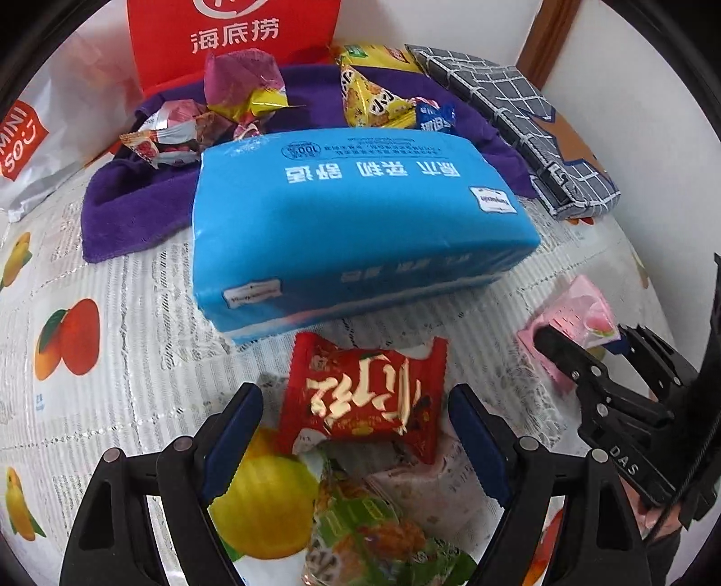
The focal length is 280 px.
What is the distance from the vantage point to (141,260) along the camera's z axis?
0.438 feet

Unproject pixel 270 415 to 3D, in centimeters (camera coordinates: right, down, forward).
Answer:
(-3.8, 4.6, 11.5)

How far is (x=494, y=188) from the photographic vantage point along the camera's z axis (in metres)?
0.115

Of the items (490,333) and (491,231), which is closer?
(491,231)

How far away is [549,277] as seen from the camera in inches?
6.98

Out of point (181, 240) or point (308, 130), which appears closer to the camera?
point (308, 130)

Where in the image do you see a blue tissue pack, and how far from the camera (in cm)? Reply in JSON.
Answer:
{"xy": [356, 217], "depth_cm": 9.2}

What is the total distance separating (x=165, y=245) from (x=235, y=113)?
114 mm

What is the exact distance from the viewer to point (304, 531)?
92 millimetres

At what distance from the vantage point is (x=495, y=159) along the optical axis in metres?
0.173

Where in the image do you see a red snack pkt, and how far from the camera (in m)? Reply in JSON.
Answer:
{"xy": [365, 401], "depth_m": 0.099}

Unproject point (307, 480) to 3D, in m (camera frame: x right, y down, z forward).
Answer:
(-0.021, 0.073, 0.105)

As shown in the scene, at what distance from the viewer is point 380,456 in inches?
4.46

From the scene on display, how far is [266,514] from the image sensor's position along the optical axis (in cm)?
9.3

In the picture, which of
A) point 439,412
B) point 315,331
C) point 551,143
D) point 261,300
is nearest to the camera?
point 261,300

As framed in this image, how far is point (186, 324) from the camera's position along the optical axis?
0.124m

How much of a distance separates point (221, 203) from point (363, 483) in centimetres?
12.0

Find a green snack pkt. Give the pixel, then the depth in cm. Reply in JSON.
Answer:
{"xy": [370, 537], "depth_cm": 6.2}

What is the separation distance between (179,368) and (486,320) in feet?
0.558

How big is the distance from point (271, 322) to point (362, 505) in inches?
3.05
